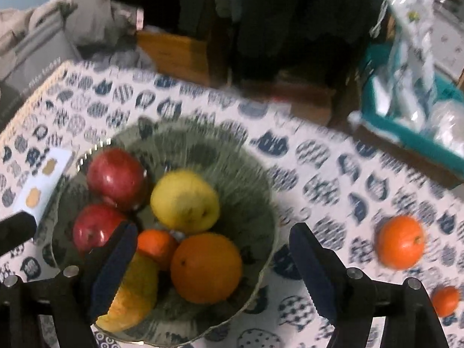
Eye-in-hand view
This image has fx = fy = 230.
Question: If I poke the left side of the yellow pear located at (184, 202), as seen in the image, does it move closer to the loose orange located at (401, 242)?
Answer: yes

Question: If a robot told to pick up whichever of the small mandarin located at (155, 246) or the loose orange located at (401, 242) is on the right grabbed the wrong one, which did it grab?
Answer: the small mandarin

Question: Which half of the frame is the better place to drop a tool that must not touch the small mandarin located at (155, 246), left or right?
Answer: right

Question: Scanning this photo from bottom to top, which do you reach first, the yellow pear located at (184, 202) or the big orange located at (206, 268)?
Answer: the big orange

